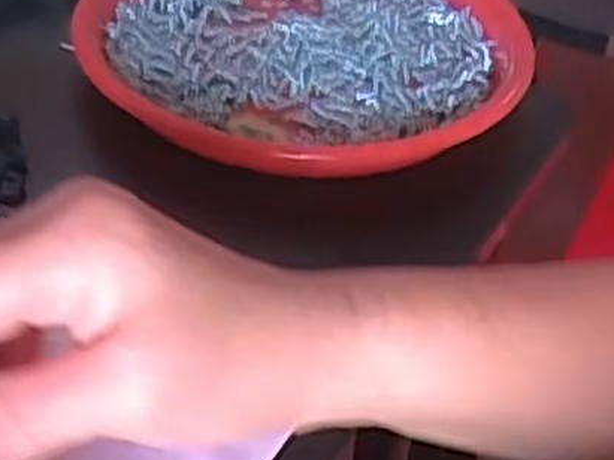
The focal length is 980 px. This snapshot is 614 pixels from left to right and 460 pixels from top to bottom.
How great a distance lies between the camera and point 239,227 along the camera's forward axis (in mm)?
459

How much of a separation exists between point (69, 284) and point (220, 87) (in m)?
0.271

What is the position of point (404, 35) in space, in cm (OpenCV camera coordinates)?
(5.5, -11.1, 55.2)

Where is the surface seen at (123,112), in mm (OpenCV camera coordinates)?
(-86, -55, 459)

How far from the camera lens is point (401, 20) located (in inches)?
21.95

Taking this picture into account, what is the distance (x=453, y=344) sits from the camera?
0.984 feet

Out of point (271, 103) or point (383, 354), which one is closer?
point (383, 354)

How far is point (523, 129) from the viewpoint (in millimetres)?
471

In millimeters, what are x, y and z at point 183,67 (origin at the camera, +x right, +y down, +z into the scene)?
(-66, -86, 517)

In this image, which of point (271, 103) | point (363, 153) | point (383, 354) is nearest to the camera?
point (383, 354)

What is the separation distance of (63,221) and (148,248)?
0.074ft

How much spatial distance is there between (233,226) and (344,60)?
0.404 ft

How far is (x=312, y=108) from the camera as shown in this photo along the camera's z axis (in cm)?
50.0

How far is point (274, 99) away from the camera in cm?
50.4

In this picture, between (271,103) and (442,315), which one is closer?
(442,315)

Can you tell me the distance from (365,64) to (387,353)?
0.271 meters

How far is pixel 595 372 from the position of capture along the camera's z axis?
12.48 inches

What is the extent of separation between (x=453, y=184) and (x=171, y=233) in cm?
23.0

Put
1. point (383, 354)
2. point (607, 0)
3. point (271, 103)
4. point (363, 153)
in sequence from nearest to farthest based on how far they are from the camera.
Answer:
point (383, 354) < point (363, 153) < point (271, 103) < point (607, 0)

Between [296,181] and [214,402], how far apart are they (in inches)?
8.39

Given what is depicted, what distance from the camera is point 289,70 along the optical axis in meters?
0.518

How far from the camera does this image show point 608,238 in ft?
2.983
